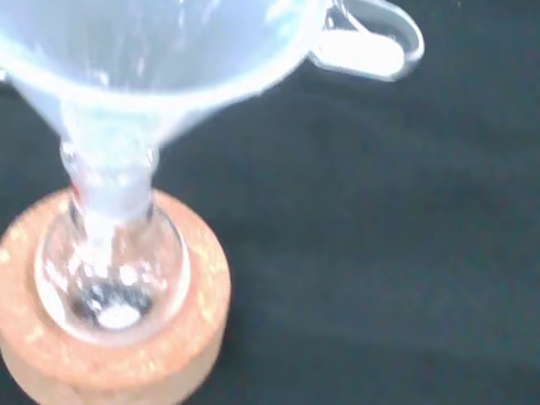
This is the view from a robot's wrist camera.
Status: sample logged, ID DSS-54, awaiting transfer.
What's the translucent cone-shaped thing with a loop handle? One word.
Funnel

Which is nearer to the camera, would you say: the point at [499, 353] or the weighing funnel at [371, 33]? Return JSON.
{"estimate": "point at [499, 353]"}

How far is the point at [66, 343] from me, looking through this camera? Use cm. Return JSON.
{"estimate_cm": 27.2}

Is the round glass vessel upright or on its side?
It's upright, sitting in a ring-shaped stand.

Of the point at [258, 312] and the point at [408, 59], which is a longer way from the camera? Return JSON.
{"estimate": "point at [408, 59]"}

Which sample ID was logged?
The logged sample ID is DSS-54.

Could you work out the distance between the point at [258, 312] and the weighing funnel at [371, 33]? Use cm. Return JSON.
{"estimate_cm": 16.9}

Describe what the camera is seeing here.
A translucent plastic funnel sits in the neck of a round glass flask, which rests on a cork ring on a dark surface.

